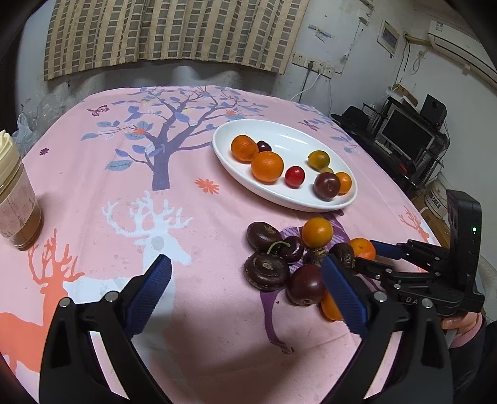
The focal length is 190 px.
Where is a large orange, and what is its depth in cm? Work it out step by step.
Location: (268, 166)
Endpoints: (251, 167), (283, 167)
Size in the image = 283 - 251 = 32 px
Real size ≈ 4.4 cm
Distance from the camera = focal length * real size / size in the image = 190 * 4.4 / 32 = 26.1 cm
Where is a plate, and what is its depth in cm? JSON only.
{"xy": [294, 145], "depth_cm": 37.8}
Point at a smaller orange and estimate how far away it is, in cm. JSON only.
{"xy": [345, 181], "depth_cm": 27.3}
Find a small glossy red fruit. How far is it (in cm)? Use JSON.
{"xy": [294, 176], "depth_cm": 26.0}
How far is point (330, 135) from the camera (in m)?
0.507
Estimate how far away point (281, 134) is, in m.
0.385
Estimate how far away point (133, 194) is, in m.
0.201
